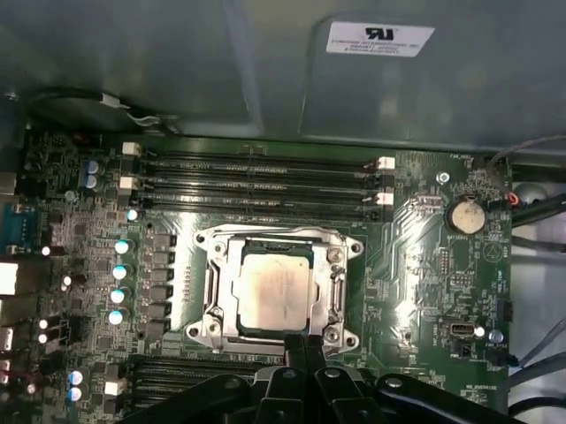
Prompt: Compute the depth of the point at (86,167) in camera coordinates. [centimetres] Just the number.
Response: 20.8

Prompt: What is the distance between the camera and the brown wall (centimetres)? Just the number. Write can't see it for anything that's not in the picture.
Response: can't see it

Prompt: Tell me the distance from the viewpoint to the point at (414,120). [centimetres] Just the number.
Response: 17.3

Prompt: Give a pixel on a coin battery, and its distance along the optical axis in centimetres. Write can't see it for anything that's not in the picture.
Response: (466,215), 20.8 cm

